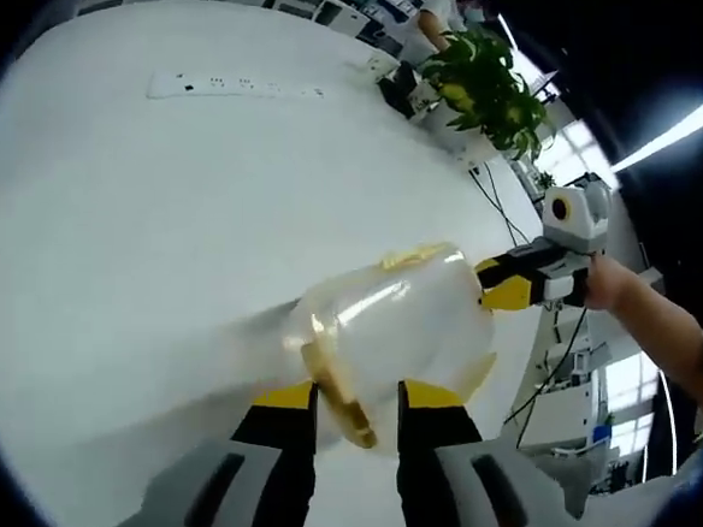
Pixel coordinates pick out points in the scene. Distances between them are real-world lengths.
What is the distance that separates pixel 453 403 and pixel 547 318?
177.64 inches

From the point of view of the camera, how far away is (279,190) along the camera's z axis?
22.2cm

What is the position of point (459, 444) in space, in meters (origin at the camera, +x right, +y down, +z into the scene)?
(0.031, 0.052, 0.055)

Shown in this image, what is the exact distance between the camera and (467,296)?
0.629ft

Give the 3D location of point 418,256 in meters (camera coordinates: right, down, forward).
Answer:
(0.045, -0.004, 0.167)

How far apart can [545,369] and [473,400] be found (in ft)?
11.483

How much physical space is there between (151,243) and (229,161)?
0.105 meters

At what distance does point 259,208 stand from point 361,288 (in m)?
0.124

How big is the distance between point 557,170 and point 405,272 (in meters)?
5.715

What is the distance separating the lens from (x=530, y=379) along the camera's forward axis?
2098 mm

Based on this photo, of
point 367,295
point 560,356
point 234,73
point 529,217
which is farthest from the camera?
point 560,356

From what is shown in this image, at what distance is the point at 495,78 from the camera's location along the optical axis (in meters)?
0.371

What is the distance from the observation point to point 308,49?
0.410 m

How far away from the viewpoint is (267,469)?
0.147 feet

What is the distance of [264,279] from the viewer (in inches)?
7.20

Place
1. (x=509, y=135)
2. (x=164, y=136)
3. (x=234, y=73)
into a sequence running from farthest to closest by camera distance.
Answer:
(x=509, y=135), (x=234, y=73), (x=164, y=136)

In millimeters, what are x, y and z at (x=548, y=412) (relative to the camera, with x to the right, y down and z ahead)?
(1958, 1487, 1634)

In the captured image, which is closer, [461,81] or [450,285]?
[450,285]

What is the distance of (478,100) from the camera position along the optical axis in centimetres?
41.3

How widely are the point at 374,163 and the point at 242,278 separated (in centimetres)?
24.9

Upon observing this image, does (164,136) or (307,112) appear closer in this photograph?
(164,136)

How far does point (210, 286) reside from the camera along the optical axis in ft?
0.512
